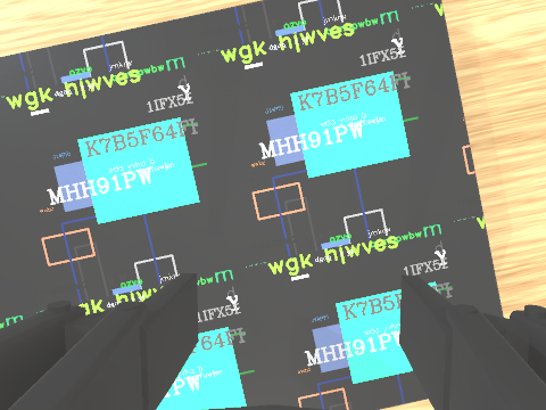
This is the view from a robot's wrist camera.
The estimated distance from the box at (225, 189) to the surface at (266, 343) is 57 mm.
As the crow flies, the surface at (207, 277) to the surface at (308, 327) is 41 mm.
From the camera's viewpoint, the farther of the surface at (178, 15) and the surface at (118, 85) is the surface at (178, 15).
